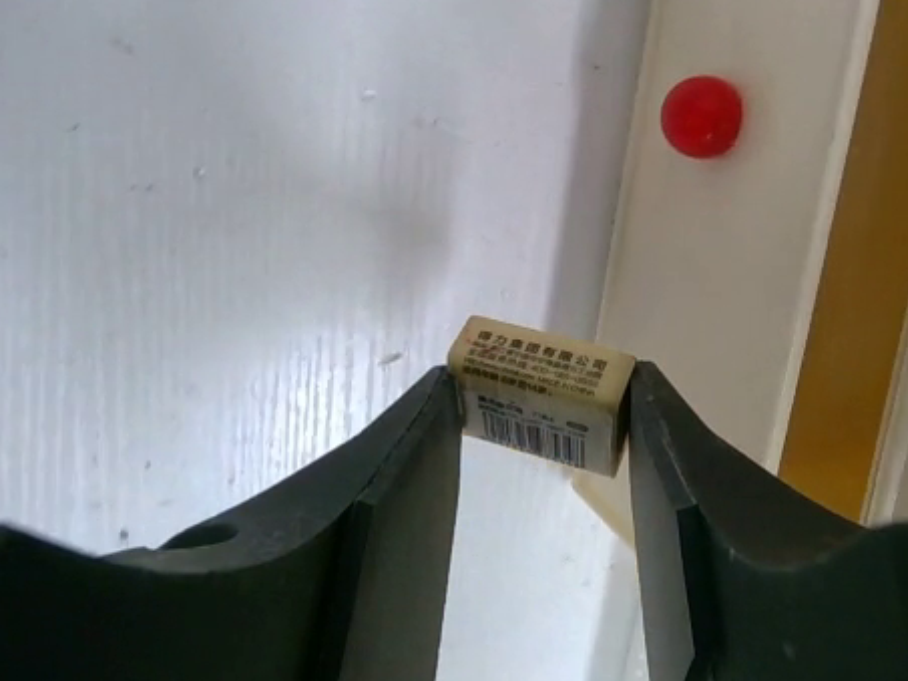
Q: If this photo were placed immediately to the left of another photo, would the red knob at x=702, y=113 be closer to the join than to this photo's outer edge?
A: Yes.
Q: If the image were mirrored left-to-right, which side would the red knob at x=702, y=113 be on relative to the barcode label at x=519, y=434, right or left?
A: Left.
